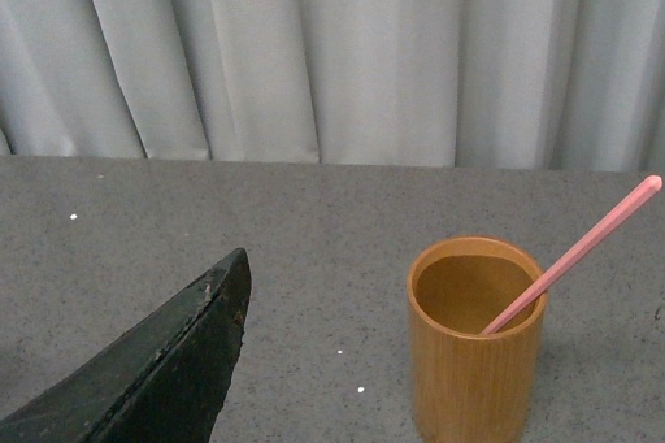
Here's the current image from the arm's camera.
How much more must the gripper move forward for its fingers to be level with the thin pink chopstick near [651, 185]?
The approach depth from the fingertips to the thin pink chopstick near [651, 185] is about 12.7 cm.
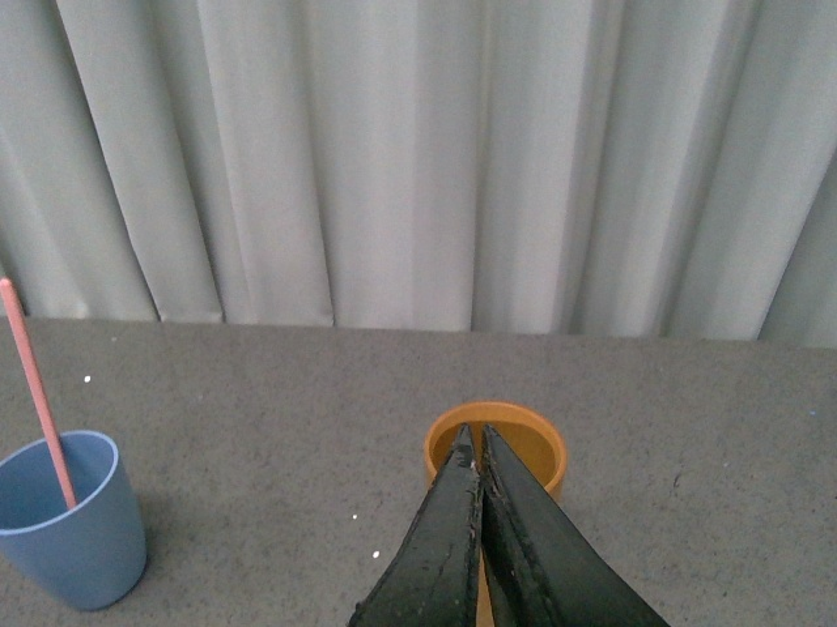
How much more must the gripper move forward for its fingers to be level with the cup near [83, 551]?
The approach depth from the fingertips to the cup near [83, 551] is about 12.3 cm.
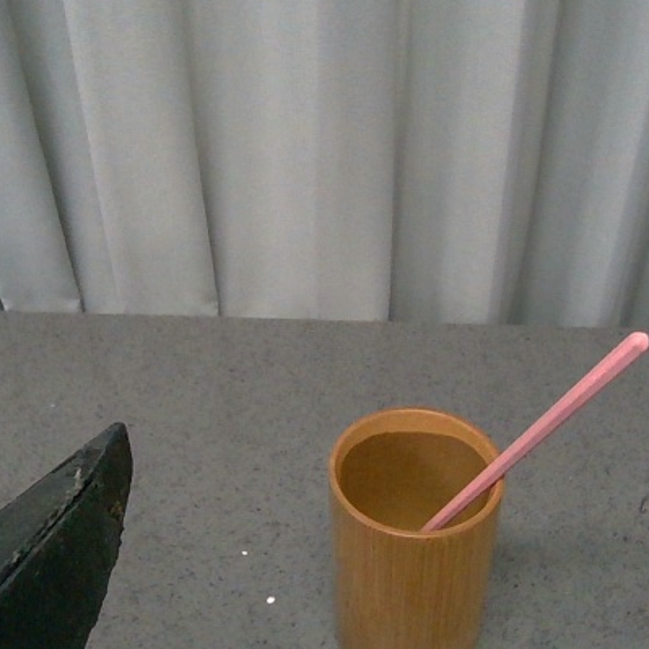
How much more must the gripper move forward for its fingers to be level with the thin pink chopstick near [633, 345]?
The approach depth from the fingertips to the thin pink chopstick near [633, 345] is about 12.7 cm.
